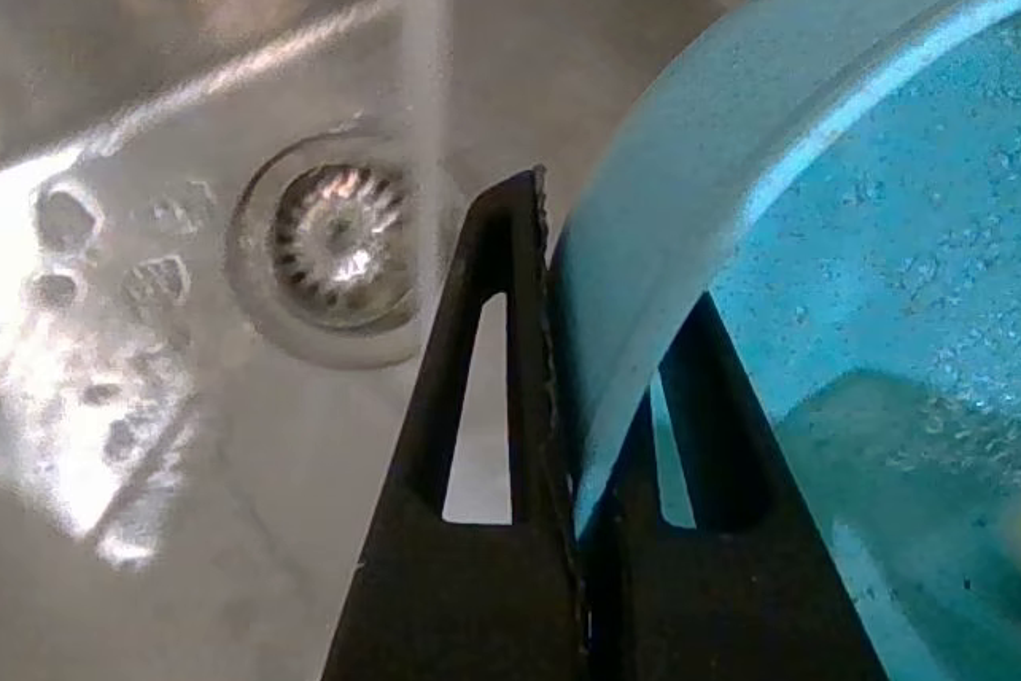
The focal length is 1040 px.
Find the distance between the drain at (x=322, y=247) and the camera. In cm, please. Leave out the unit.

46.5

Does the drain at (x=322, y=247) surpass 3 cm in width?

Yes.

